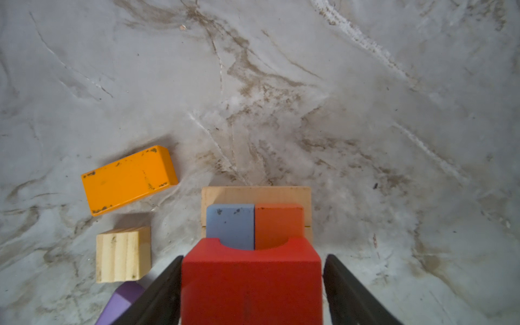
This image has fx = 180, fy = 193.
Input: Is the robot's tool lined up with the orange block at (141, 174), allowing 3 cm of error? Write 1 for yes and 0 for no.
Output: 0
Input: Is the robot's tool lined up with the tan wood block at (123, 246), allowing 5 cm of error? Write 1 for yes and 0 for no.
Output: 0
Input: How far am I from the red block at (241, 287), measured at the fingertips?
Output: Roughly 2.0 cm.
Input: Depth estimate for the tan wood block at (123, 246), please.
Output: Roughly 12.4 cm.
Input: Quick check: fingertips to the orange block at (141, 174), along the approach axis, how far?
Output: Roughly 4.9 cm.
